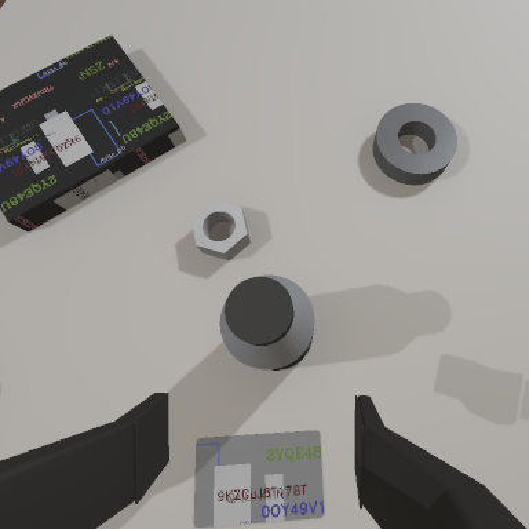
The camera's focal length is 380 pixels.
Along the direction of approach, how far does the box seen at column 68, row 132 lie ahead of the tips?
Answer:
About 0.179 m.
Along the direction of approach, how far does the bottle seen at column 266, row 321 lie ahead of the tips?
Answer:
About 0.044 m.
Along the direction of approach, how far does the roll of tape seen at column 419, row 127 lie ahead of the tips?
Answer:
About 0.212 m.
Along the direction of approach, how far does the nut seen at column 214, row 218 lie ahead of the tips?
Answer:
About 0.176 m.
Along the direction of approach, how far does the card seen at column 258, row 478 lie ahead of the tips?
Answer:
About 0.128 m.
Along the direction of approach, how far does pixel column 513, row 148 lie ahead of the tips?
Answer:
About 0.224 m.
